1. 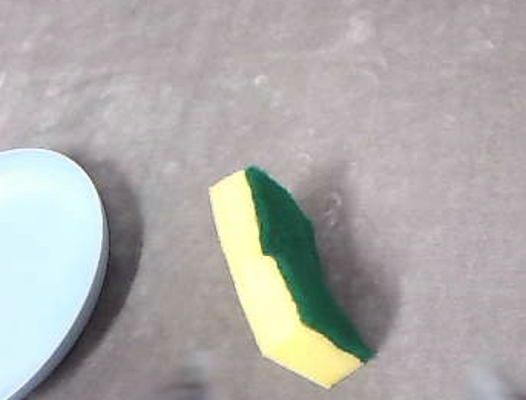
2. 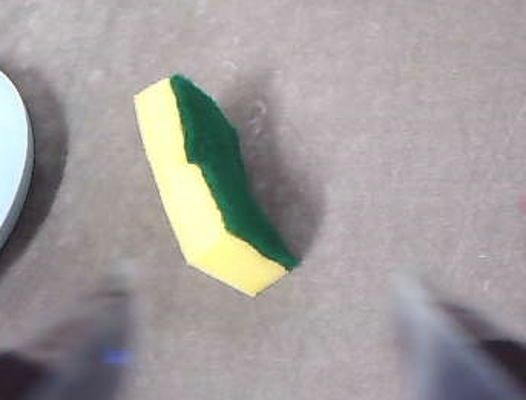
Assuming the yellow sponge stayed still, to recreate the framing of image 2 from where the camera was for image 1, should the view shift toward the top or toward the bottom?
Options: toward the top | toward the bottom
toward the bottom
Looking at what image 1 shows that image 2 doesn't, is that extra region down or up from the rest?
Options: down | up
up
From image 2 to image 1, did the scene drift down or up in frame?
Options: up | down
down
